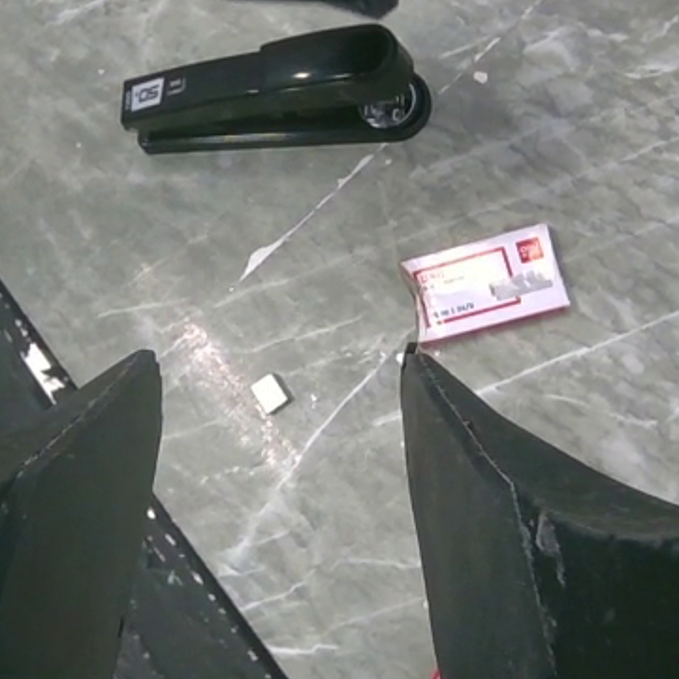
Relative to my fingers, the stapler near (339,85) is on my right.
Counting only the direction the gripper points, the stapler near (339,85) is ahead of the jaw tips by 182 millimetres.
